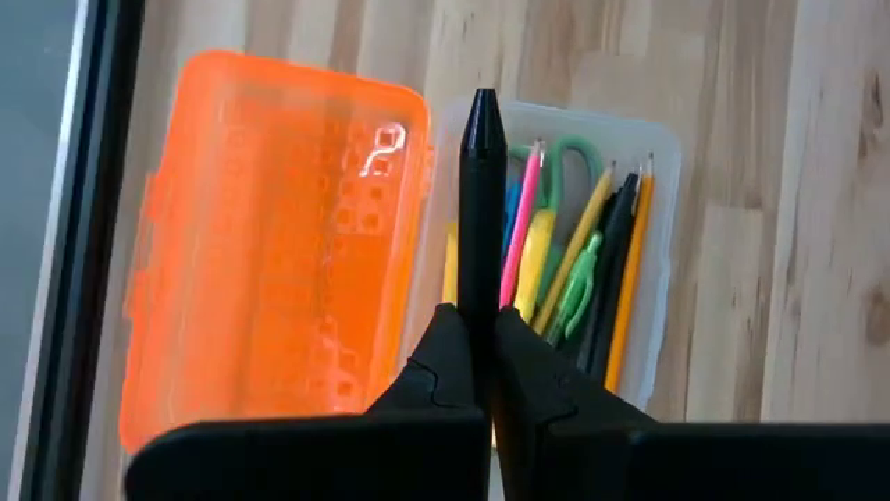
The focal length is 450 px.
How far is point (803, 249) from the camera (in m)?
0.270
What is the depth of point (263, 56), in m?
0.283
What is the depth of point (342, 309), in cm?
27.1
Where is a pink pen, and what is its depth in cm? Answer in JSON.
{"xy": [536, 157], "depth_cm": 25.8}
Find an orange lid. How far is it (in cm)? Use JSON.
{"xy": [270, 279], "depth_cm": 26.9}
